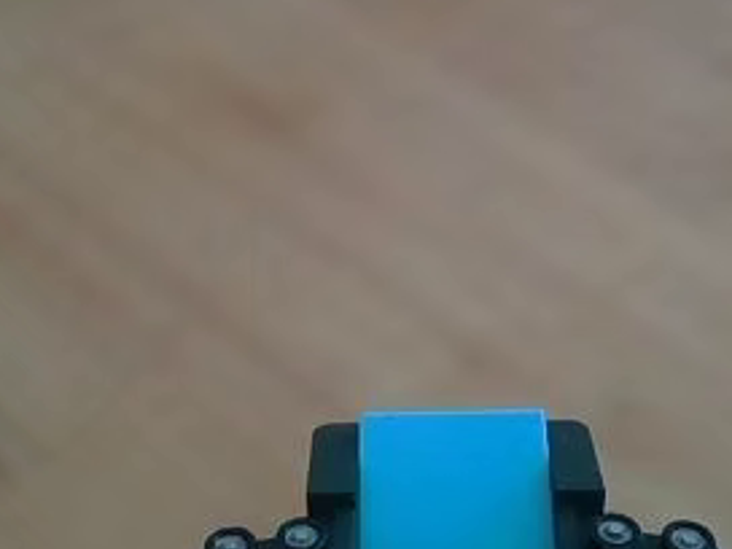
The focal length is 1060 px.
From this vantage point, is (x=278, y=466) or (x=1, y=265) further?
(x=1, y=265)

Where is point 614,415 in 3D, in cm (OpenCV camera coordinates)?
(5.3, 3.0, 22.7)

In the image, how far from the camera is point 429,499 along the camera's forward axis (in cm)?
16.4

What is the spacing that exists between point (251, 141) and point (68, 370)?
0.072 m

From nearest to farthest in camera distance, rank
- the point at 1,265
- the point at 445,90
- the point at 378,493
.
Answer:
1. the point at 378,493
2. the point at 1,265
3. the point at 445,90

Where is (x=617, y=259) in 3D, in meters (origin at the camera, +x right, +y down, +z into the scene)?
(0.059, -0.004, 0.245)

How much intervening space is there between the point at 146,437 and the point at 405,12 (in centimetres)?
13.4

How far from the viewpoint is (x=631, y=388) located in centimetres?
23.0

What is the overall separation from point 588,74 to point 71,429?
0.507ft

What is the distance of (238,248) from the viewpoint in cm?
24.9

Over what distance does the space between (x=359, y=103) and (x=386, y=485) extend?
0.130m

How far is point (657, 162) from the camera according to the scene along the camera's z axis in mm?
259

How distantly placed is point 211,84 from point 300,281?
0.064 metres

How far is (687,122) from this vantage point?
0.869ft

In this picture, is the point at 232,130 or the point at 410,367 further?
the point at 232,130

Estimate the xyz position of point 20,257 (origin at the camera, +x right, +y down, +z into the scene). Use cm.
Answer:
(-8.1, -0.4, 24.9)

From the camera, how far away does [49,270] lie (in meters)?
0.247

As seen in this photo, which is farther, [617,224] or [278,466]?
[617,224]

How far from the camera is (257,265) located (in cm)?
24.7

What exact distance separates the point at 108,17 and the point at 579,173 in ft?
0.442

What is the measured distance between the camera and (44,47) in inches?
11.10

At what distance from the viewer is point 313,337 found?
9.35 inches

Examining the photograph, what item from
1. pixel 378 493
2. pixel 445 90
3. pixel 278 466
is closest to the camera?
pixel 378 493
